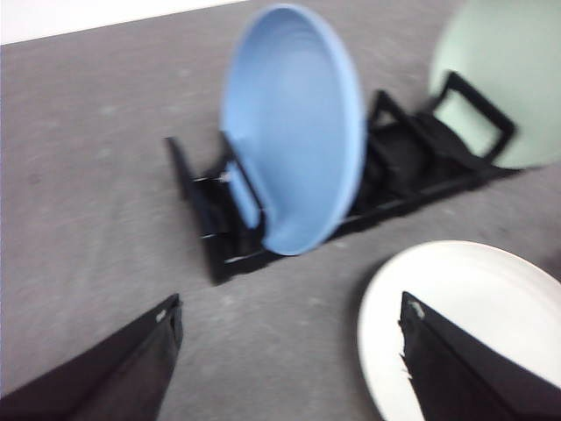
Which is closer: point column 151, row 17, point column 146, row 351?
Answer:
point column 146, row 351
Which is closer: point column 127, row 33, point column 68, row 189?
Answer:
point column 68, row 189
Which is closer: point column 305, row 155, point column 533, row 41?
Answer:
point column 305, row 155
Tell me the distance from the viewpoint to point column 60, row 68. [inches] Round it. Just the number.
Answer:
22
